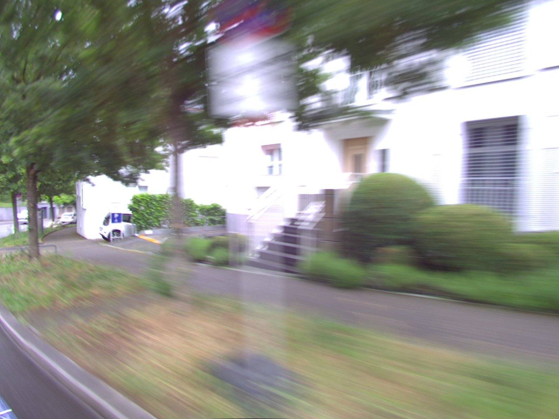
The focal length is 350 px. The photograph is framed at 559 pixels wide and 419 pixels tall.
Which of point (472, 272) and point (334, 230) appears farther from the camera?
point (334, 230)

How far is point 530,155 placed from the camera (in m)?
7.30

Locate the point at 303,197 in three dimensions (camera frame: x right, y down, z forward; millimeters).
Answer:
(646, -329, 9729)

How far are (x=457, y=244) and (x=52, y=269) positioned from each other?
8.42 metres

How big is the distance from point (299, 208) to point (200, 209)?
8.35m

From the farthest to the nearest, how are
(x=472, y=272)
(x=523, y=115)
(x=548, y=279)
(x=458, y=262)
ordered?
(x=523, y=115), (x=472, y=272), (x=458, y=262), (x=548, y=279)

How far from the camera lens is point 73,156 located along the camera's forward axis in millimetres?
6379

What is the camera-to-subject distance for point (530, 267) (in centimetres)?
506

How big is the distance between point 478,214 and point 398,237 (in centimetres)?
124

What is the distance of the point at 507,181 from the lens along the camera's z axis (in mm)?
7639

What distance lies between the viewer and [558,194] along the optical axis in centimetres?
684

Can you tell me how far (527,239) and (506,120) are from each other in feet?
10.7

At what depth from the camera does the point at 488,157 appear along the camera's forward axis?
7881 millimetres

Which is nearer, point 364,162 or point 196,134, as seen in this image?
point 196,134

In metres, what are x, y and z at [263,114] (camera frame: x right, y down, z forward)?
(-0.11, -0.61, 2.32)

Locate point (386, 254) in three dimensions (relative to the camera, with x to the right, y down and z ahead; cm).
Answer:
(193, 80, 653)

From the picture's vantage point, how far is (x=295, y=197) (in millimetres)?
9307

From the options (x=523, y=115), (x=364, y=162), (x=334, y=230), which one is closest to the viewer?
(x=334, y=230)

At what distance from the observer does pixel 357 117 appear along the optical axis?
436 centimetres

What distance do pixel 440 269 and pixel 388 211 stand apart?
1.41m

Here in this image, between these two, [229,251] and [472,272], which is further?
[229,251]

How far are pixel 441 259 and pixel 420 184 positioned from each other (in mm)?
1450

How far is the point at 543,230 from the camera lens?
18.9 ft
